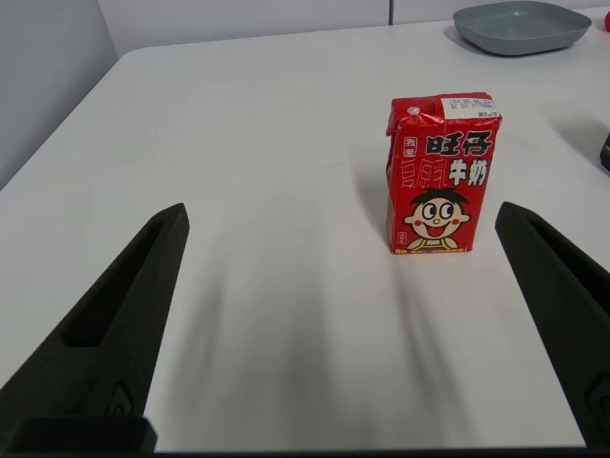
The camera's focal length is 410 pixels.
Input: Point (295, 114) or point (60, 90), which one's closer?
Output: point (295, 114)
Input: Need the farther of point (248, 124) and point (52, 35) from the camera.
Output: point (52, 35)
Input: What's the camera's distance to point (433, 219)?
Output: 223 mm
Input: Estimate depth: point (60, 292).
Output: 245 mm
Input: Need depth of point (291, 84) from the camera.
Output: 445 mm
